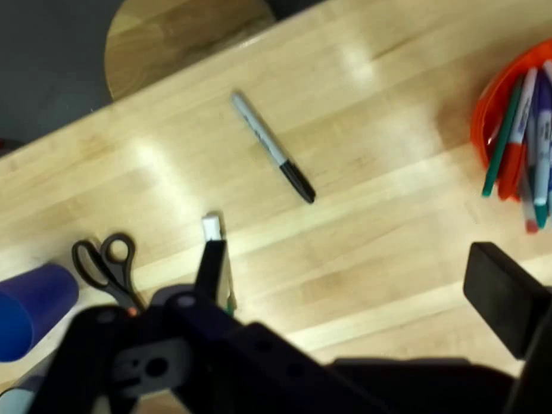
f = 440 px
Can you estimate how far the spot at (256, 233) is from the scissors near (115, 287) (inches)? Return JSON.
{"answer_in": 6.9}

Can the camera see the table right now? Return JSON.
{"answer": true}

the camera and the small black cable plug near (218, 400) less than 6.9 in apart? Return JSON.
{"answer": null}

